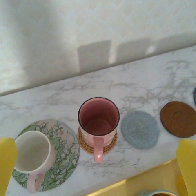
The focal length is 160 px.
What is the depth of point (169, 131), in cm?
43.5
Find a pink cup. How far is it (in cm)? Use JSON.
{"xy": [98, 120], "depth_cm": 44.1}
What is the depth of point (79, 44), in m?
0.449
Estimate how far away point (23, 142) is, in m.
0.347
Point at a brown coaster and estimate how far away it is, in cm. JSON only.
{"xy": [180, 118], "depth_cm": 45.1}
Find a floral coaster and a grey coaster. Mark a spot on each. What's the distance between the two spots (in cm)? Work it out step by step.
Floral coaster: pixel (65, 136), depth ~ 43.4 cm
Grey coaster: pixel (140, 128), depth ~ 43.9 cm
Gap across the image ~ 20.8 cm
Depth gap = 43.9 - 43.4 = 0.5 cm
Distance = sqrt(gap across the image**2 + depth gap**2) = sqrt(20.8**2 + 0.5**2) = 20.8 cm
